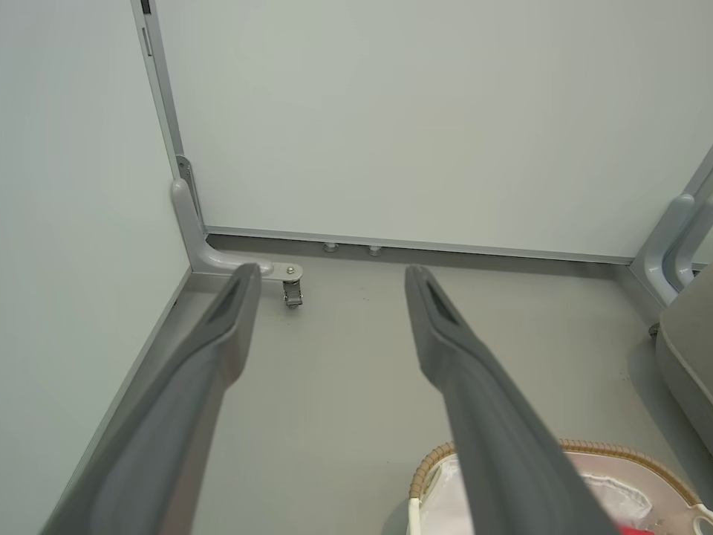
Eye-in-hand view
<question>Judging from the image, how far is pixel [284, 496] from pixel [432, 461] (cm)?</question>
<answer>~19.8 cm.</answer>
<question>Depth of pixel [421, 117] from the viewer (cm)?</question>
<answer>~64.6 cm.</answer>
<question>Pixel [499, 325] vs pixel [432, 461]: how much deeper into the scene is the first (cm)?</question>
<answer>~33.7 cm.</answer>
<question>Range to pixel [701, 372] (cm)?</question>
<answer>~53.8 cm.</answer>
